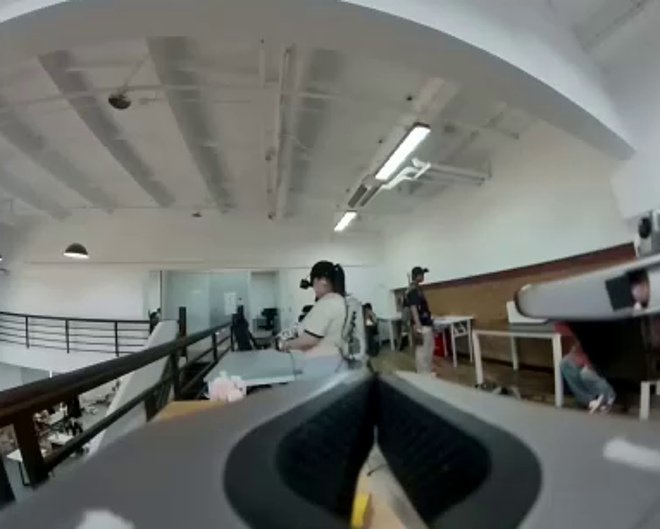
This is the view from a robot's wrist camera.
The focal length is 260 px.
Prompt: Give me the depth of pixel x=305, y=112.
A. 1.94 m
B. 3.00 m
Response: B.

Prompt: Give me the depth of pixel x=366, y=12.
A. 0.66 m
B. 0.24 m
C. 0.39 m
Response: A.

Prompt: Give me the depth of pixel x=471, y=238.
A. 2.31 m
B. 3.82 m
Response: B.

